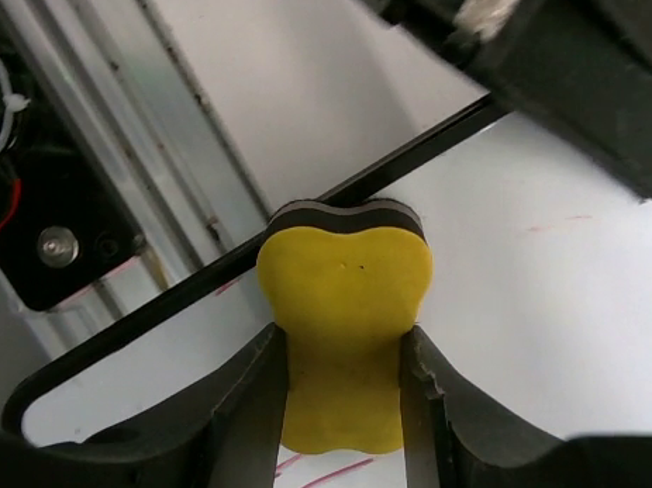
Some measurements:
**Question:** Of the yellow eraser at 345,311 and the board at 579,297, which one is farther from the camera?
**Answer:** the board

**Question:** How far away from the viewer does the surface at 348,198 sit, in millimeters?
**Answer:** around 143 millimeters

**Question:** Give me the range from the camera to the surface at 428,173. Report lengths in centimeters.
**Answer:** around 14.2 centimeters

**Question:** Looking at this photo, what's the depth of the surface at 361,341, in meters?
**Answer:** around 0.137 meters

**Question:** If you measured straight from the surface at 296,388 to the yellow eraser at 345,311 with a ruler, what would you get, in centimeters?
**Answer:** around 2.7 centimeters

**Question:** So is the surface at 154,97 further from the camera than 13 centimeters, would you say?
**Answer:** yes

